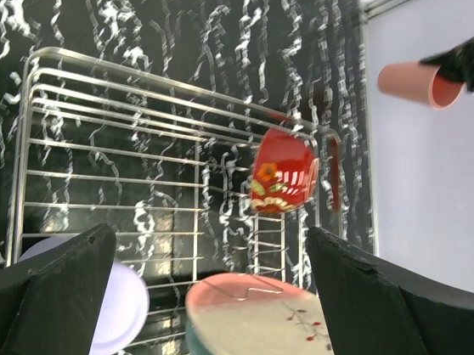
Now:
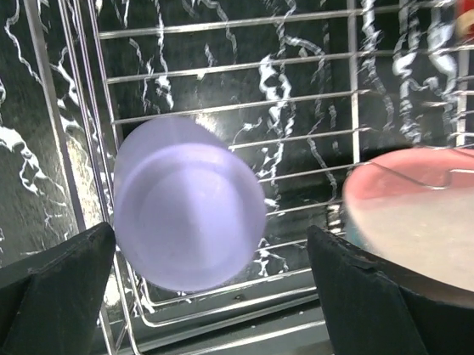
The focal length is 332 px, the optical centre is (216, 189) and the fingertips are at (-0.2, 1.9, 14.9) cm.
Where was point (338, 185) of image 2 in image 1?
[181, 296]
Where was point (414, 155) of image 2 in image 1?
[229, 278]
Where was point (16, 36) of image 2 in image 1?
out of view
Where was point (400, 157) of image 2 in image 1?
[221, 278]
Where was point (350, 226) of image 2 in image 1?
[190, 325]
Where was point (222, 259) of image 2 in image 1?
[110, 339]
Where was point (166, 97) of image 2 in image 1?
[63, 219]
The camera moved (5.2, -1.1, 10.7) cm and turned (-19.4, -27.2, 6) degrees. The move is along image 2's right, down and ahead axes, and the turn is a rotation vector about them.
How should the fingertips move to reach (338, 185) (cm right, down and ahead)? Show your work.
In image 1: (181, 296)
Lens distortion: small, but the point shifts too little to triangulate reliably
Depth by eye ≈ 31.3 cm
Right of the camera = (x − centre x) × depth / focal length = (338 − 216) × 31.3 / 332 = 11.5 cm
Down from the camera = (y − centre y) × depth / focal length = (185 − 189) × 31.3 / 332 = -0.4 cm
Offset = (right, down, depth) − fingertips = (11.5, -0.4, 31.3) − (-0.2, 1.9, 14.9) = (11.7, -2.3, 16.4) cm
Between the fingers? no
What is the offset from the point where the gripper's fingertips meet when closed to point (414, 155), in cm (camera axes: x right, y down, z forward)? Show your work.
In image 1: (229, 278)
Lens distortion: small
With the camera's turn undone = (229, 278) rotated by (19.4, 27.2, -6) degrees = (406, 155)
Disparity in x = 406 − 414 = -8 px, too small to triangulate
Depth by eye ≈ 29.2 cm
Right of the camera = (x − centre x) × depth / focal length = (414 − 216) × 29.2 / 332 = 17.4 cm
Down from the camera = (y − centre y) × depth / focal length = (155 − 189) × 29.2 / 332 = -3.0 cm
Offset = (right, down, depth) − fingertips = (17.4, -3.0, 29.2) − (-0.2, 1.9, 14.9) = (17.6, -4.9, 14.3) cm
Between the fingers? no
